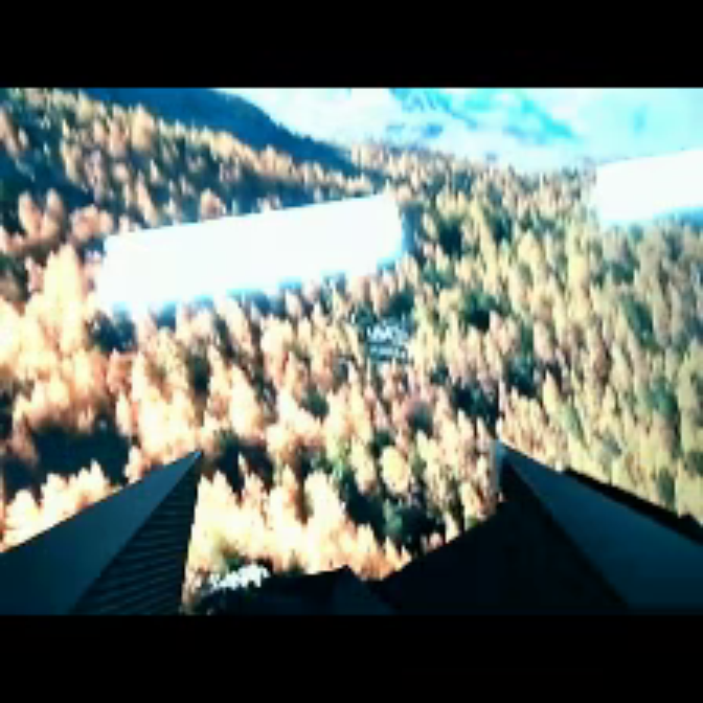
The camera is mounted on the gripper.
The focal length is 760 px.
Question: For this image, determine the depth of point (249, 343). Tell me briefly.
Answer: Maybe 22.9 inches.

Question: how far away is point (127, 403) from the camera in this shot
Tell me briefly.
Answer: 21.4 inches, roughly.

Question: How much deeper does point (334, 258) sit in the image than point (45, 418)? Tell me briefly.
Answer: Something like 3.8 inches.

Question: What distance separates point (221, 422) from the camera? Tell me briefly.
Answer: Looks like 22.1 inches.

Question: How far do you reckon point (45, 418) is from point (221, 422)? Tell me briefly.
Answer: roughly 4.8 inches

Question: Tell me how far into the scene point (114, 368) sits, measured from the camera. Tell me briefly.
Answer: About 21.5 inches from the camera.

